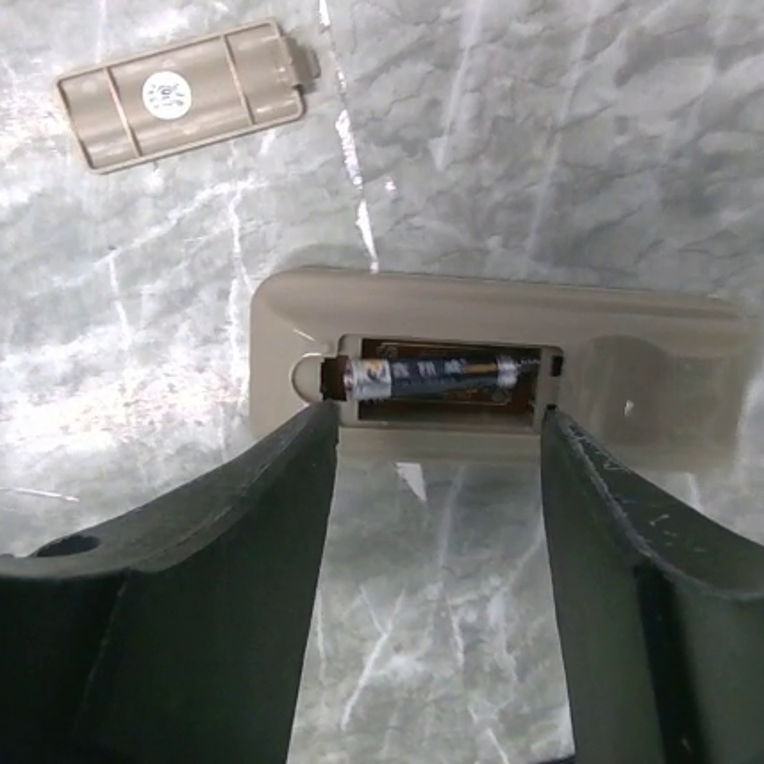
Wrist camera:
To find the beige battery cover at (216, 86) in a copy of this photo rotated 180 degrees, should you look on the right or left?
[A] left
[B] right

B

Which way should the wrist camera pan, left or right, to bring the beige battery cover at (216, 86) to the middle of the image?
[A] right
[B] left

B

